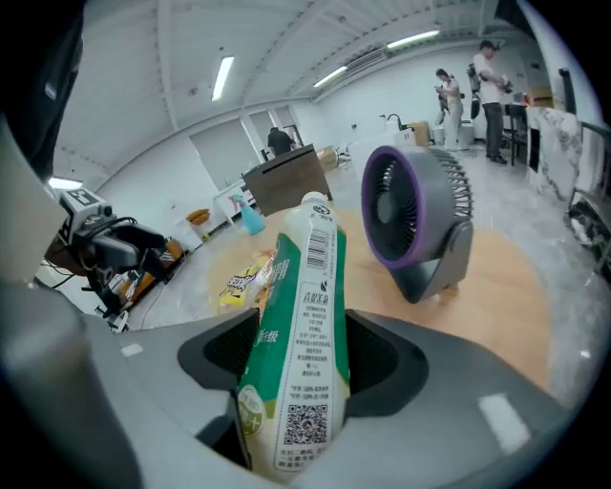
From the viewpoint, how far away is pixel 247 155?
131.63 inches

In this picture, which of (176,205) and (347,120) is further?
(347,120)

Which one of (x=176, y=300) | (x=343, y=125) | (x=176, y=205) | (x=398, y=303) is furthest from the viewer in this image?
(x=343, y=125)

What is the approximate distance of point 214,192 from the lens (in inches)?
120.69

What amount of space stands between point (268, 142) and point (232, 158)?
1.244m

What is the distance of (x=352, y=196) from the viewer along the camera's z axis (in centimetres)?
167.2

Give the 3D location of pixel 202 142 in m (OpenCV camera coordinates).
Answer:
(-2.387, -2.314, 2.592)

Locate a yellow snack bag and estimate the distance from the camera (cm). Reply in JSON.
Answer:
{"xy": [240, 279], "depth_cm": 24.1}

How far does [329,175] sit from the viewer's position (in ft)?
10.598

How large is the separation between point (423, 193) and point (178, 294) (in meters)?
2.488

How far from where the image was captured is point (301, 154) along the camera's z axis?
136.5 cm

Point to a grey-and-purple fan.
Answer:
(419, 221)

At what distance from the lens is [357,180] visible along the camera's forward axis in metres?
2.080

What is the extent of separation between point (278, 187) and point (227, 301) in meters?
1.248

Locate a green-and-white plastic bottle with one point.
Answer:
[297,354]

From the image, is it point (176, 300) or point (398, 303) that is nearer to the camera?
point (398, 303)

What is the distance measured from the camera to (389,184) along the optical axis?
0.510 feet

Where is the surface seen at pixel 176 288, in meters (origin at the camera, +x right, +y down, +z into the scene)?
(-1.995, 0.764, 1.743)

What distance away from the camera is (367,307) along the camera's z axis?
18.9 centimetres

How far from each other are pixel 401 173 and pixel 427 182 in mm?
47
